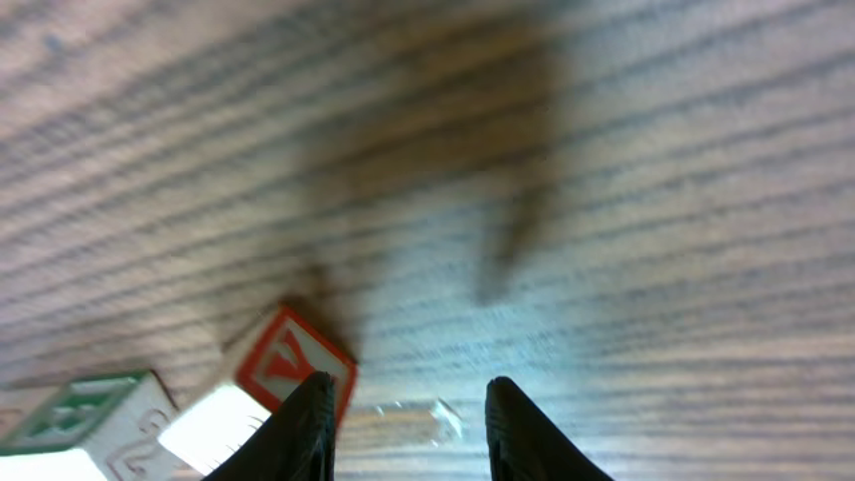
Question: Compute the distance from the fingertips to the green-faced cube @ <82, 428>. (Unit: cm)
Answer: 9.4 centimetres

